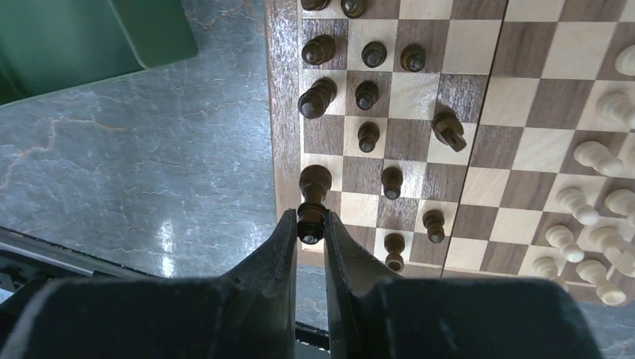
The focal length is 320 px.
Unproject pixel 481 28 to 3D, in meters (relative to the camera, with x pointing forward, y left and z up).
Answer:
(0.187, -0.097, 0.089)

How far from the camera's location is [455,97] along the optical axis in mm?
207

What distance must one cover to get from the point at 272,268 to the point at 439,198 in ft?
0.623

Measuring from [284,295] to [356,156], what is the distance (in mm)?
176

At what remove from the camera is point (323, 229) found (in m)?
0.136

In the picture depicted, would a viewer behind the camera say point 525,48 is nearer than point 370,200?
Yes

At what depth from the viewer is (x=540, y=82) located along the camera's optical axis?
0.637 ft

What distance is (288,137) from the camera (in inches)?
9.56

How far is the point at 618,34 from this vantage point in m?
0.176

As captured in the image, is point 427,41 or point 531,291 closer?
point 531,291

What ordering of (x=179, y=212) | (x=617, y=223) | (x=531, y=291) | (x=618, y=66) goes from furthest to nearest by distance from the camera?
(x=179, y=212), (x=617, y=223), (x=618, y=66), (x=531, y=291)

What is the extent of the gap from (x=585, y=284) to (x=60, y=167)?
49.7 centimetres

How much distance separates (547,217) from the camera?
0.232 meters

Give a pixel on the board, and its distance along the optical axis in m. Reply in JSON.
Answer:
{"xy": [283, 112], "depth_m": 0.235}

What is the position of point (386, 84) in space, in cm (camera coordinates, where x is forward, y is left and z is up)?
(21.2, -4.6, 6.3)

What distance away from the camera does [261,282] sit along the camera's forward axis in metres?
0.072

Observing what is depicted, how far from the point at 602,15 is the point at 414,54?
0.339 feet

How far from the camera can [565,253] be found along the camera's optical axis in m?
0.216
